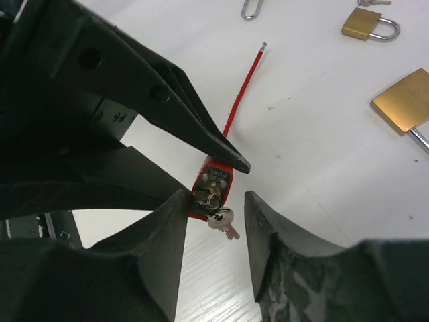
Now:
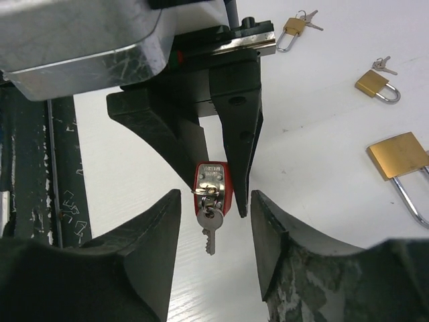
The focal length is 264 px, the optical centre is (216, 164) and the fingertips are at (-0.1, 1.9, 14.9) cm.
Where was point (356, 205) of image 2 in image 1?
[371, 174]
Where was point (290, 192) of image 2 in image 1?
[290, 178]
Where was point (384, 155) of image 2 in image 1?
[393, 106]
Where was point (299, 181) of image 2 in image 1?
[298, 162]
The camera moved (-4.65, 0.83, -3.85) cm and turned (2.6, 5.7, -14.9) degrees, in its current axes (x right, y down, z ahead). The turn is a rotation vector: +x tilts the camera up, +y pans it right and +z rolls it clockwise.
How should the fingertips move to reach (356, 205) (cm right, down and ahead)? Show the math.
Same point in image 1: (371, 174)
Lens distortion: small
Without the rotation = (371, 174) rotated by (-2.6, -5.7, 14.9) degrees = (330, 220)
Disparity in x = 330 - 356 = -26 px
Pixels from centre = 330 - 216 = 114 px
Depth = (focal length × move right - pixels from centre × move ahead) / disparity = (264 × (-4.65) - 114 × (-3.85)) / (-26) = (-1227.6 - (-438.9)) / (-26) = -788.7 / (-26) = 30.3 cm
Right of the camera ≈ 16.2 cm
Down from the camera ≈ 4.8 cm
Offset = (right, down, depth) - fingertips = (16.2, 4.8, 30.3) - (-0.1, 1.9, 14.9) = (16.3, 2.9, 15.4) cm
If I closed now, would that point be between the fingertips? no
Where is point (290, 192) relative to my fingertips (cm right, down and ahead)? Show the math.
Same point in image 1: (290, 178)
Lens distortion: small
Without the rotation = (290, 178) rotated by (-2.6, -5.7, 14.9) degrees = (255, 204)
Disparity in x = 255 - 290 = -35 px
Pixels from centre = 255 - 216 = 39 px
Depth = (focal length × move right - pixels from centre × move ahead) / disparity = (264 × (-4.65) - 39 × (-3.85)) / (-35) = (-1227.6 - (-150.15)) / (-35) = -1077.45 / (-35) = 30.8 cm
Right of the camera = (x - centre x) × depth / focal length = (290 - 216) × 30.8 / 264 = 8.6 cm
Down from the camera = (y - centre y) × depth / focal length = (192 - 164) × 30.8 / 264 = 3.3 cm
Offset = (right, down, depth) - fingertips = (8.6, 3.3, 30.8) - (-0.1, 1.9, 14.9) = (8.7, 1.4, 15.9) cm
If I closed now, would that point be between the fingertips? no
